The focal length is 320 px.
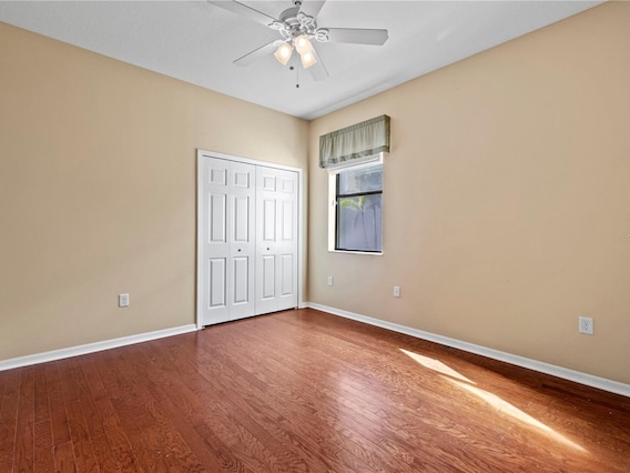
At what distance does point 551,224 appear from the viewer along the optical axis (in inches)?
102

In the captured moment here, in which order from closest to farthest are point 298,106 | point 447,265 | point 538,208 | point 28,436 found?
point 28,436 < point 538,208 < point 447,265 < point 298,106

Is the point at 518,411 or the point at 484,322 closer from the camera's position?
the point at 518,411

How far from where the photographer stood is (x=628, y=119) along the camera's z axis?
227 cm

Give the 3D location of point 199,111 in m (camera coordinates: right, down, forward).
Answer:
(-1.32, -1.42, 3.64)

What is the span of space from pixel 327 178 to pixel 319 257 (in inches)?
43.8

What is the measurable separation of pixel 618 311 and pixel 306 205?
3.45 meters

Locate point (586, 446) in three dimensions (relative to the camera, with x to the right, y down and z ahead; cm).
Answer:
(141, 110, 172)

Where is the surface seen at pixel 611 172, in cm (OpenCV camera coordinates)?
(210, -45, 233)

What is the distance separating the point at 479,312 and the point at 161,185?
3389 mm

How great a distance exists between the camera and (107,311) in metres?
3.00

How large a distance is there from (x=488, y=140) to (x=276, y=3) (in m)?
2.10

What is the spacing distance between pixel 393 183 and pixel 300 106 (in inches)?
64.8

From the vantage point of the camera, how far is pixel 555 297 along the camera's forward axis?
259 cm

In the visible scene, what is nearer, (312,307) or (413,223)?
(413,223)

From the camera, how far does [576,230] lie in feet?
8.15

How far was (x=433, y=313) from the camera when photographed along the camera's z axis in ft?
11.0

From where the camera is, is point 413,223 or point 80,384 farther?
point 413,223

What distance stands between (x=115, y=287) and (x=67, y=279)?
0.39 meters

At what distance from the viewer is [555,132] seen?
101 inches

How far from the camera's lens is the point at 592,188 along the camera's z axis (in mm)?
2413

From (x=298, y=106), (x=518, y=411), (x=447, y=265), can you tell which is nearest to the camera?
(x=518, y=411)

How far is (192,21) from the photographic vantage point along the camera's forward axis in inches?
99.0
